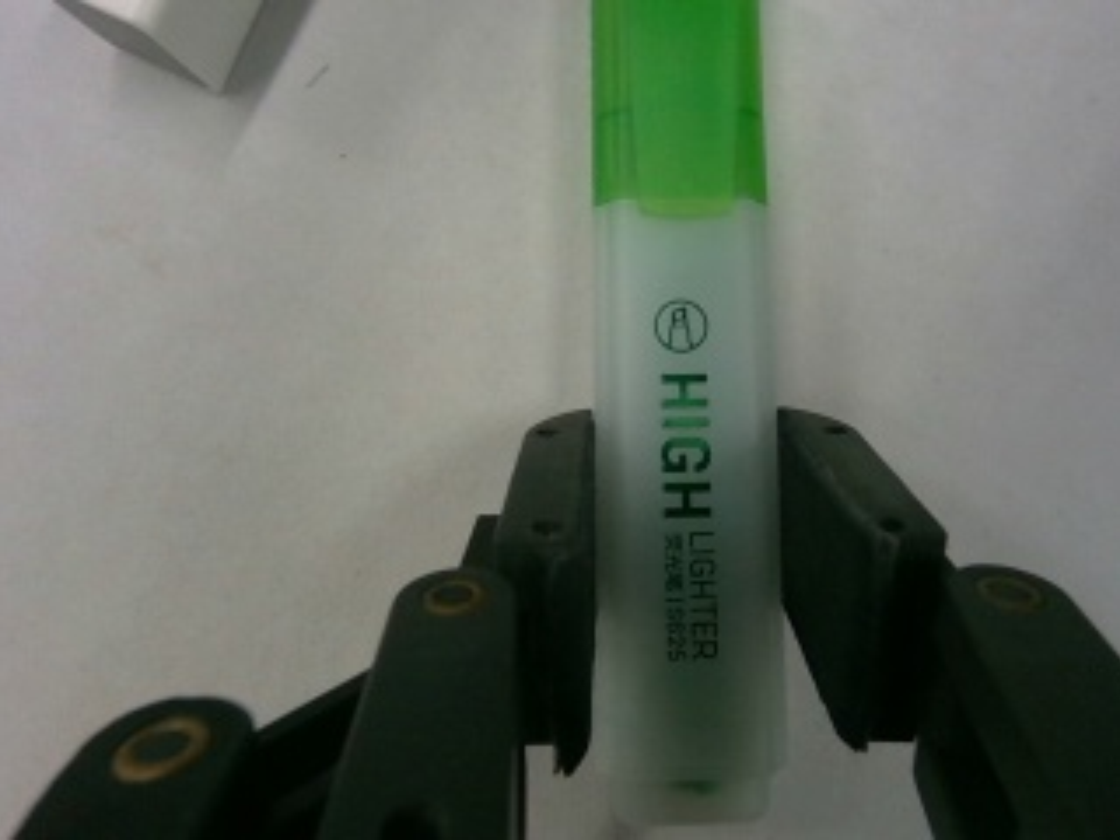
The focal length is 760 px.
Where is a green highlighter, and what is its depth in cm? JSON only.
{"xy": [687, 694], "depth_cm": 8.4}
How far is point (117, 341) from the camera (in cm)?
11.4
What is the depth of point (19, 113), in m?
0.116
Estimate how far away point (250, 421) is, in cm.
11.3
